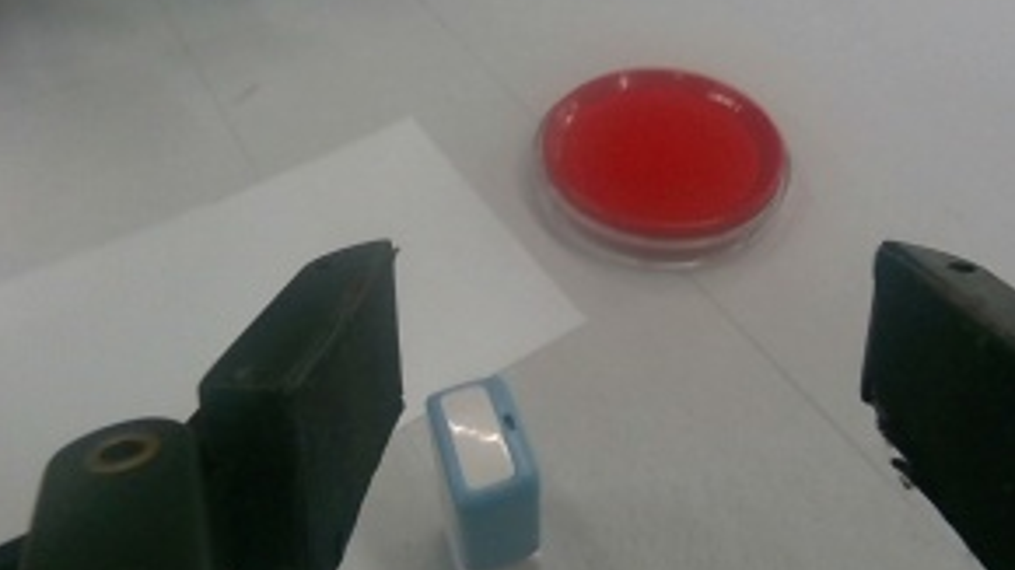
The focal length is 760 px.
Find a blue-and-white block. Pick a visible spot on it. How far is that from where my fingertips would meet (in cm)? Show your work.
Where the fingertips would meet: pixel (625, 295), depth ~ 11.2 cm
Blue-and-white block: pixel (488, 463), depth ~ 12.1 cm
Forward = object depth - fingertip depth = 12.1 - 11.2 = 0.9 cm
Right of the fingertips ~ -2.1 cm
Down from the fingertips ~ 2.7 cm
Straight-line distance = sqrt(forward**2 + right**2 + down**2) = sqrt(0.9**2 + (-2.1)**2 + 2.7**2) = 3.5 cm
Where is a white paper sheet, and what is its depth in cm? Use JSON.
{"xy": [85, 344], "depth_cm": 20.7}
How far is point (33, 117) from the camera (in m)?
0.268
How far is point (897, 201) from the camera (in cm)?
24.3
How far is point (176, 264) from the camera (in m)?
0.225
